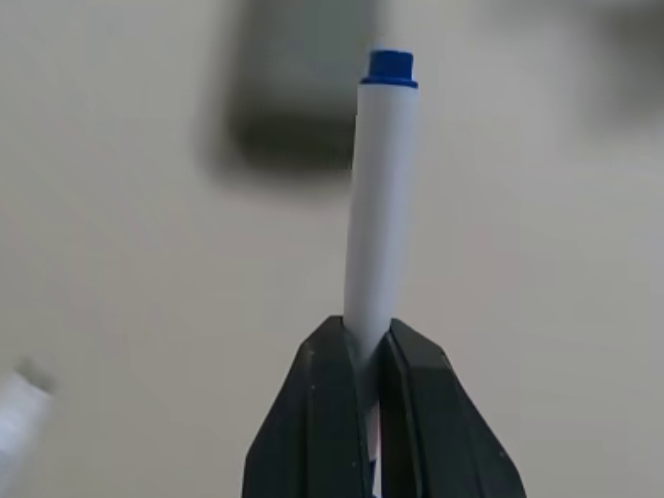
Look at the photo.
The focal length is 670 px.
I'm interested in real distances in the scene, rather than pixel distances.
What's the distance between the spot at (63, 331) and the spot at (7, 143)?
I get 9.6 centimetres.
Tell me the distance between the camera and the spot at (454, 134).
Roughly 32.0 centimetres from the viewpoint.
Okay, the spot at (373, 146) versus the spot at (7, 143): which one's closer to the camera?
The spot at (373, 146) sits closer.
